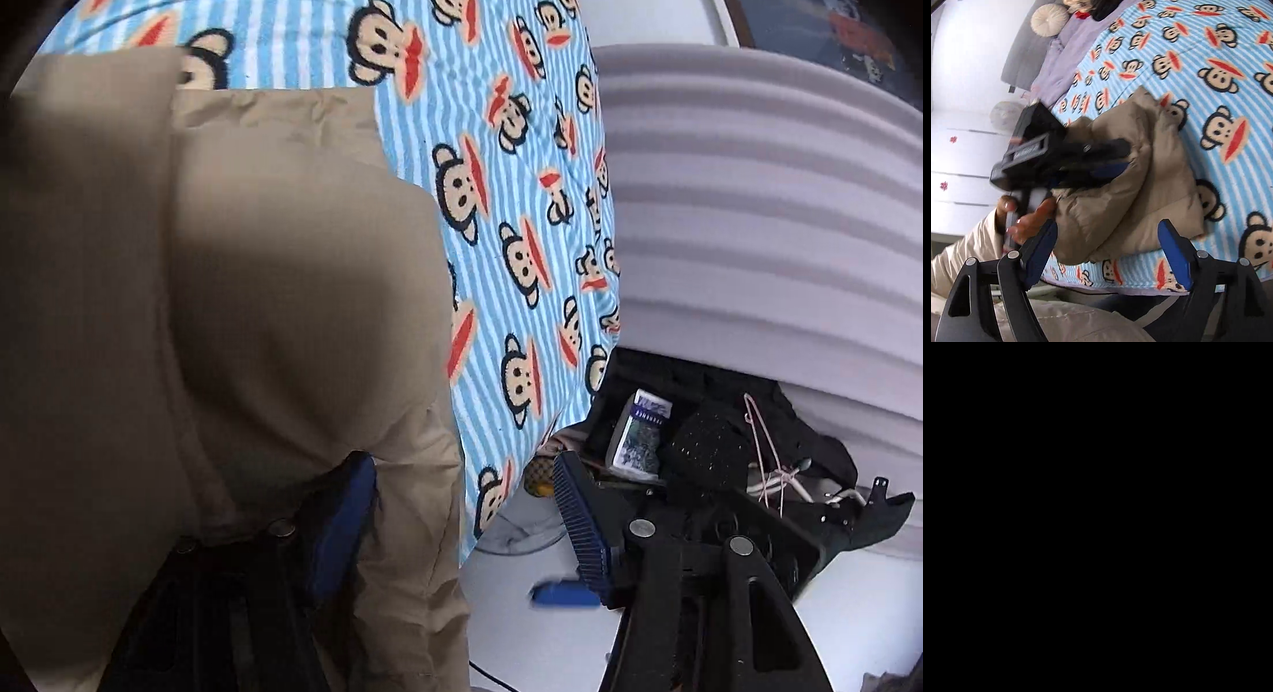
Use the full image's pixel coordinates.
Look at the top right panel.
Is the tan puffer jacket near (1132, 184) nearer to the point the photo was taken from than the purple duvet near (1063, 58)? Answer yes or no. Yes.
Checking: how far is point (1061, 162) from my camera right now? 152 millimetres.
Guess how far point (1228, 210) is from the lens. 155 millimetres.
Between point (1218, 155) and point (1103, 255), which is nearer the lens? Point (1218, 155).
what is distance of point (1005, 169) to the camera 154 millimetres.
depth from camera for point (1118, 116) 232 millimetres.
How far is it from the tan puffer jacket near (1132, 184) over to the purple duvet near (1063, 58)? 1017 millimetres.
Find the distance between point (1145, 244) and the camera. 201 millimetres.
